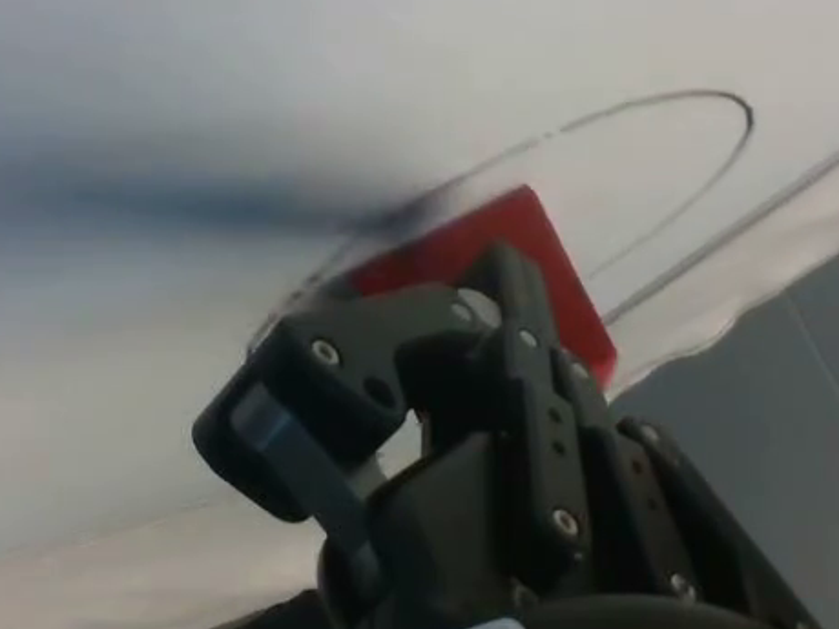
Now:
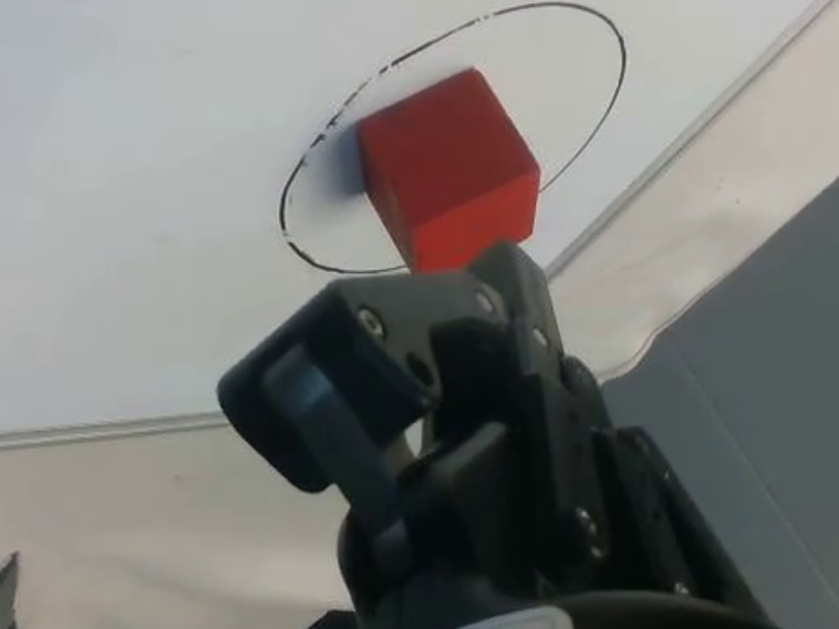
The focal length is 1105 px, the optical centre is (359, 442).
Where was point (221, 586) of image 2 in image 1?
[227, 579]
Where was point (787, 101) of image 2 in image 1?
out of view
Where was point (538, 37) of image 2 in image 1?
[628, 135]
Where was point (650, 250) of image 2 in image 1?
[748, 258]
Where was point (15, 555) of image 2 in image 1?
out of view
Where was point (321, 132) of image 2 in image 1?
[300, 288]
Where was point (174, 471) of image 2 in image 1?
[153, 532]
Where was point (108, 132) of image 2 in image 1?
out of view
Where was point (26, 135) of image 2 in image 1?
out of view
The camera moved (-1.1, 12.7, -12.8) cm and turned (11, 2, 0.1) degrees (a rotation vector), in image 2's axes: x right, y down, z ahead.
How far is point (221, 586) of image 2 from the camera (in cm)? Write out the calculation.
Match in image 1: (227, 579)
Lens distortion: small
With the camera's turn undone = (227, 579) rotated by (-11, -2, -0.1) degrees = (181, 804)
Parallax in y = 804 - 586 = 218 px
Pixels from centre = 804 - 442 = 362 px
Depth = (focal length * move down - pixels from centre * move ahead) / parallax = (1105 * 12.7 - 362 * (-12.8)) / 218 = (14033.5 - (-4633.6)) / 218 = 18667.1 / 218 = 85.6 cm
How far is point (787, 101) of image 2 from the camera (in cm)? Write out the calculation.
Match in image 1: out of view, so can't triangulate
Estimated depth: about 55.1 cm
